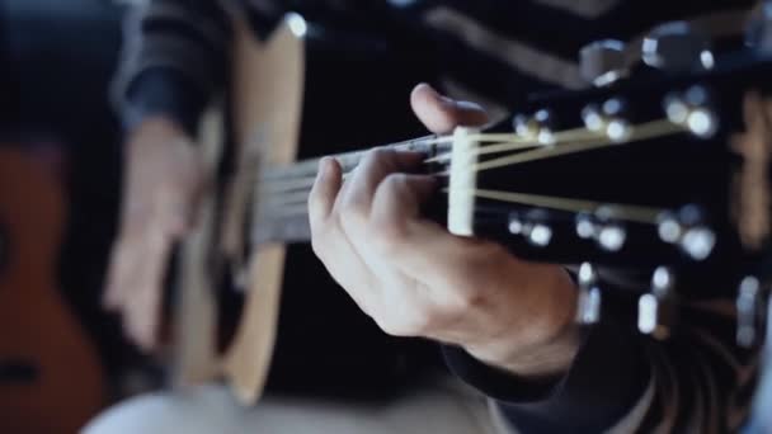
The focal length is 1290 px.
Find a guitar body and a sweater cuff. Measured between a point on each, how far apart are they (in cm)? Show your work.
Guitar body: pixel (227, 236), depth ≈ 128.1 cm
Sweater cuff: pixel (163, 99), depth ≈ 137.4 cm
Offset across the image ≈ 16.5 cm
Depth offset = 137.4 − 128.1 = 9.3 cm
Straight-line distance = √(offset across the image² + depth offset²) = √(16.5² + 9.3²) = 18.9 cm
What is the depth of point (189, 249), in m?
1.409
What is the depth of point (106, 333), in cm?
168.7
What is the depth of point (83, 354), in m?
1.608
